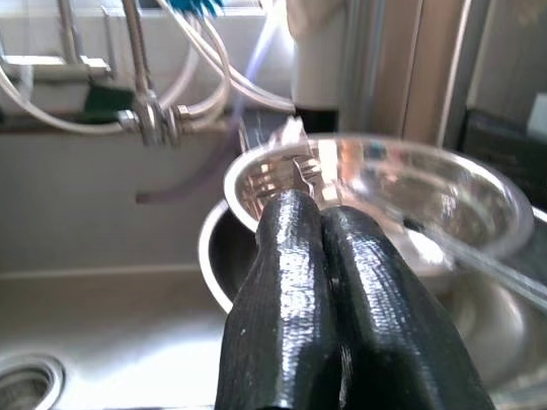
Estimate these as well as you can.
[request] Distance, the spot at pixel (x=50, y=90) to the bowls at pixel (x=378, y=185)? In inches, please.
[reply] 18.5in
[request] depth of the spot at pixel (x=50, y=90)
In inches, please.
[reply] 20.6in
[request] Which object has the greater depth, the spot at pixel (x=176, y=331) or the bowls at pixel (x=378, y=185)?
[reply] the spot at pixel (x=176, y=331)
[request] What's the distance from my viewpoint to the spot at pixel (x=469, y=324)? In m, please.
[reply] 0.197m
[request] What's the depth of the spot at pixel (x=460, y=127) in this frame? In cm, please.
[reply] 37.5cm
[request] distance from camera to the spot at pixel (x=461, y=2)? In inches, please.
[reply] 12.5in
